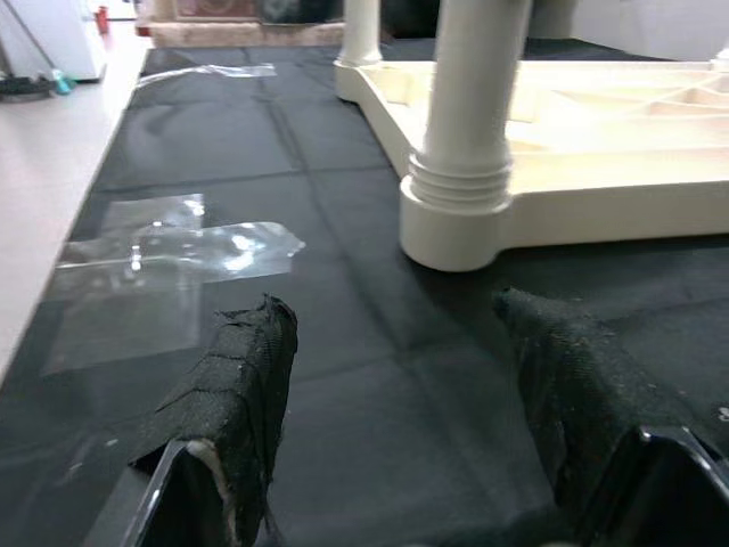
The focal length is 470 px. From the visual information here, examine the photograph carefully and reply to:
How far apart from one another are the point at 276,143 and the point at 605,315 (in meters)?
0.285

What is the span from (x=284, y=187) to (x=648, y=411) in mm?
281

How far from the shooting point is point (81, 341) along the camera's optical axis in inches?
7.52

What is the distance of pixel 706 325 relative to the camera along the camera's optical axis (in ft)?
0.676

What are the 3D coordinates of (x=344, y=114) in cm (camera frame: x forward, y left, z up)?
(45.5, 2.4, 15.7)

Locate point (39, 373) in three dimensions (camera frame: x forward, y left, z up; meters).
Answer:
(0.176, 0.127, -0.038)

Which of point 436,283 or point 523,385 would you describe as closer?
point 523,385

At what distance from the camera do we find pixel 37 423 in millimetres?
158

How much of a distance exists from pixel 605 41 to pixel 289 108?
76.3 cm

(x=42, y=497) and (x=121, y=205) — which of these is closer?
(x=42, y=497)

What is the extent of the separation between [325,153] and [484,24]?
0.203 metres

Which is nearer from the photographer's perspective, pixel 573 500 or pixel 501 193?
pixel 573 500

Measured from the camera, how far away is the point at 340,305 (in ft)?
0.695

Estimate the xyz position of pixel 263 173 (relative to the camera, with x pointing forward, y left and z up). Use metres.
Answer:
(0.334, 0.076, 0.072)

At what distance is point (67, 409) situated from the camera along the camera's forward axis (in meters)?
0.162

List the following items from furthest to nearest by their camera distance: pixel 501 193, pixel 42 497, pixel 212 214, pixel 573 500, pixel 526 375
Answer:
pixel 212 214 > pixel 501 193 > pixel 42 497 > pixel 526 375 > pixel 573 500

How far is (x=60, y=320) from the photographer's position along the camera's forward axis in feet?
0.661

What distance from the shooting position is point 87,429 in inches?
6.15

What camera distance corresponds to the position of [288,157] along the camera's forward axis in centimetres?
35.9

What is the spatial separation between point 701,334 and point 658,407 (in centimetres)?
17.5

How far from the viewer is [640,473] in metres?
0.061

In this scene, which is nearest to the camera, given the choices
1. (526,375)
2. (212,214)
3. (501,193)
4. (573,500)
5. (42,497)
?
(573,500)

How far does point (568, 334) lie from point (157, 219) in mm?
257
